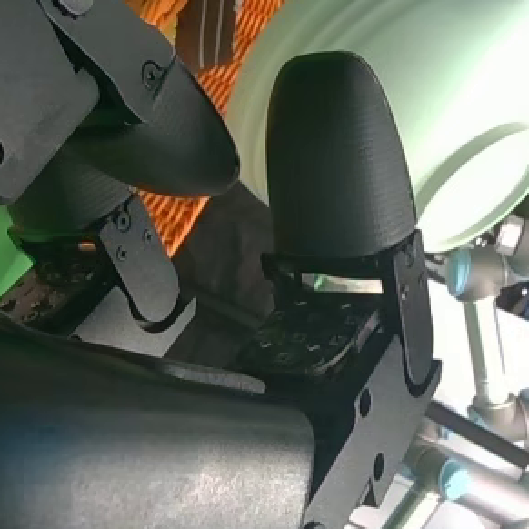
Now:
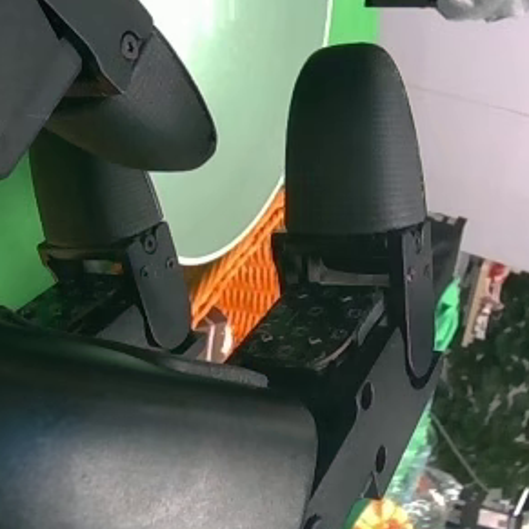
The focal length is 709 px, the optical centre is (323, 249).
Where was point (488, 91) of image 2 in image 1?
out of view
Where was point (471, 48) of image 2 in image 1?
out of view
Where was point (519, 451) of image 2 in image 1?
hidden
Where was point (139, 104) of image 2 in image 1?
on the gripper
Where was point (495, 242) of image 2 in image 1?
out of view
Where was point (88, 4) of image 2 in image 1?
on the gripper
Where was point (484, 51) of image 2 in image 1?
out of view
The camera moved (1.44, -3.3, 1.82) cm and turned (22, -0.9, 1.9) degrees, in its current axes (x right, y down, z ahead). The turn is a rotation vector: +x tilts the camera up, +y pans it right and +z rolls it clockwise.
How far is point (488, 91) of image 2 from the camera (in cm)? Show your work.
Match in image 1: out of view, so can't triangulate
Depth by eye ≈ 241.9 cm
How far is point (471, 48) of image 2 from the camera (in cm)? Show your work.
Match in image 1: out of view, so can't triangulate
Depth by eye ≈ 235.0 cm
